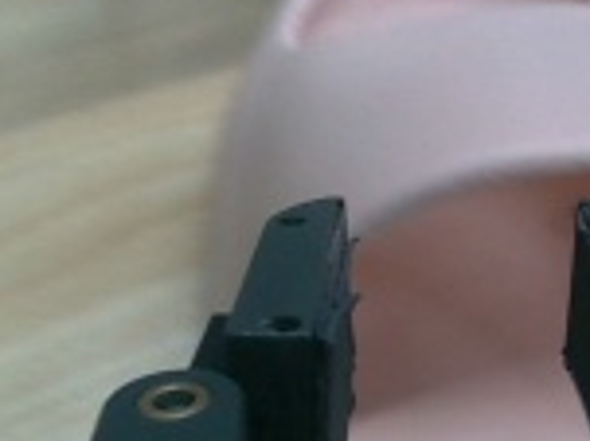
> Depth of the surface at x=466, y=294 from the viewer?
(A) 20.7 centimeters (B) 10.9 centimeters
(A) 20.7 centimeters
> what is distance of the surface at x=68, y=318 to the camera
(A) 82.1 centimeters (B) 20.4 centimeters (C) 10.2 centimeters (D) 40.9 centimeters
(B) 20.4 centimeters
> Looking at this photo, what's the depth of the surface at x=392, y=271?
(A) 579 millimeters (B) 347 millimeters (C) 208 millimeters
(C) 208 millimeters
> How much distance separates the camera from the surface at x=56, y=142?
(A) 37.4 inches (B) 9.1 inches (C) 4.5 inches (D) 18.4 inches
(B) 9.1 inches
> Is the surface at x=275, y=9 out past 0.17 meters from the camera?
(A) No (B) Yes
(B) Yes
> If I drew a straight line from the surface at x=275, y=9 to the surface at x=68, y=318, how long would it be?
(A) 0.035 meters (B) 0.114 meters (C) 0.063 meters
(B) 0.114 meters
